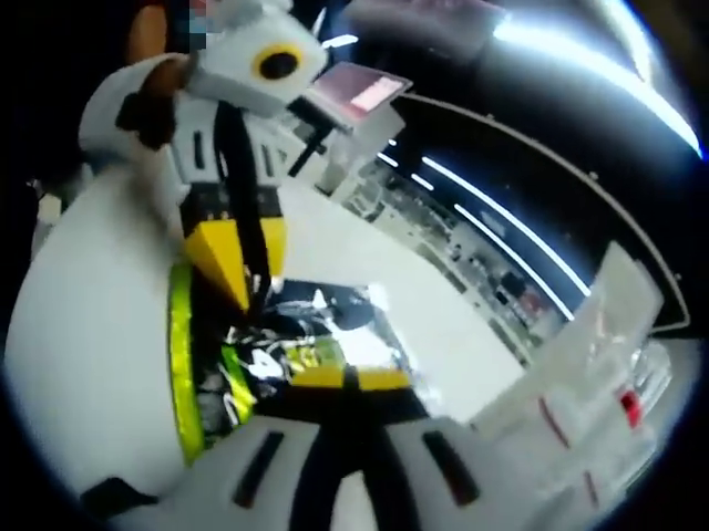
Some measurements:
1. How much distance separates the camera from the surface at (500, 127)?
2169 mm
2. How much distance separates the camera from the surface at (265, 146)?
135 mm
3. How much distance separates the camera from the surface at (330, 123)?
507 mm
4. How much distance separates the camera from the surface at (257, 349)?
105 mm
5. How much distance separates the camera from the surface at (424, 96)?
3036 mm
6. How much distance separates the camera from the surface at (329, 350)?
129 mm
